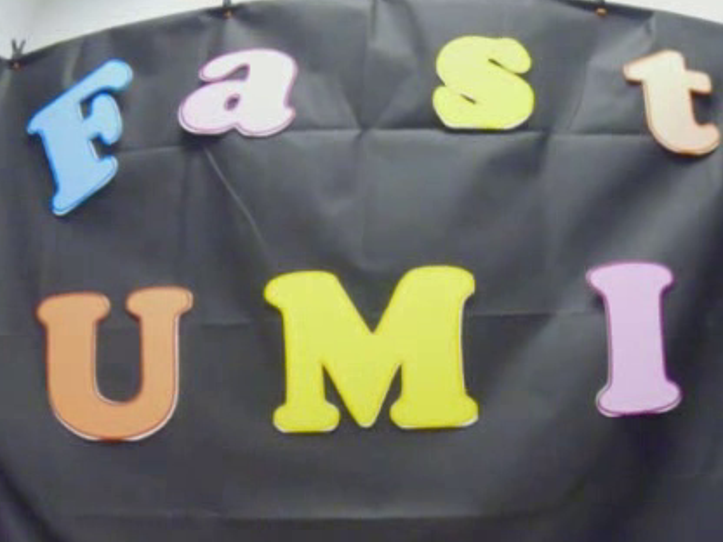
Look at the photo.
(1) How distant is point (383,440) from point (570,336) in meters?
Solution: 0.376 meters.
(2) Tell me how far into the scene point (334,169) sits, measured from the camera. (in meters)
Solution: 0.975 meters.
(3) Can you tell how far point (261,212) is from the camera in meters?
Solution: 0.967 meters.
